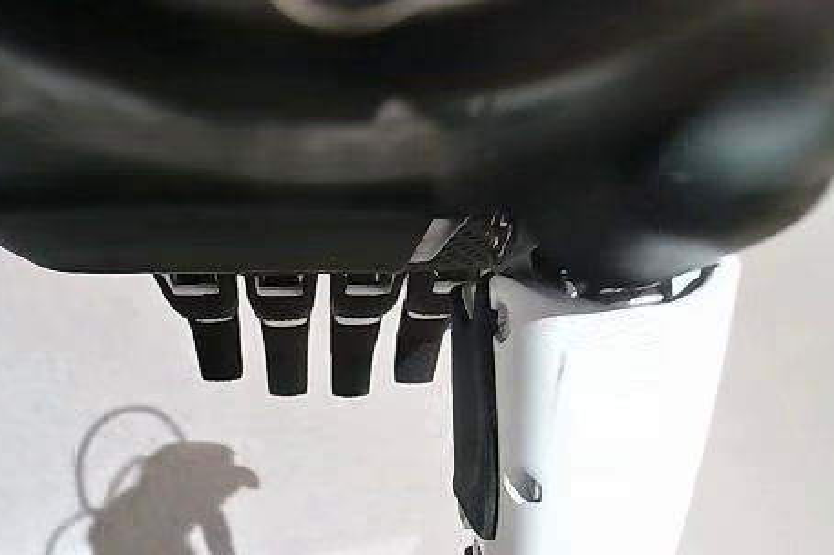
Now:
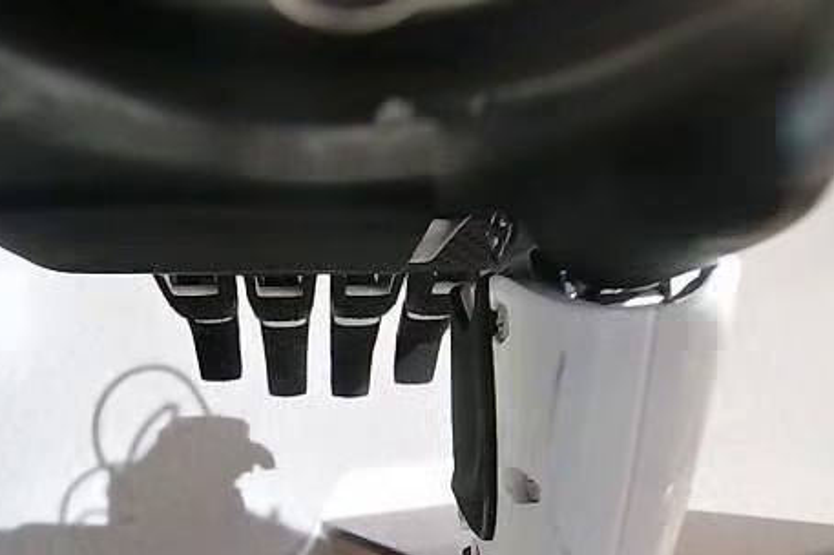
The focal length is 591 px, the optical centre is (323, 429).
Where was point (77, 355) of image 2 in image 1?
out of view
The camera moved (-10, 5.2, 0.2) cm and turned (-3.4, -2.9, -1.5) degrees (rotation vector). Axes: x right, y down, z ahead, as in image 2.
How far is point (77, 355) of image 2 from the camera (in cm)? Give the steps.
Match in image 1: out of view, so can't triangulate
Depth ≈ 37.7 cm
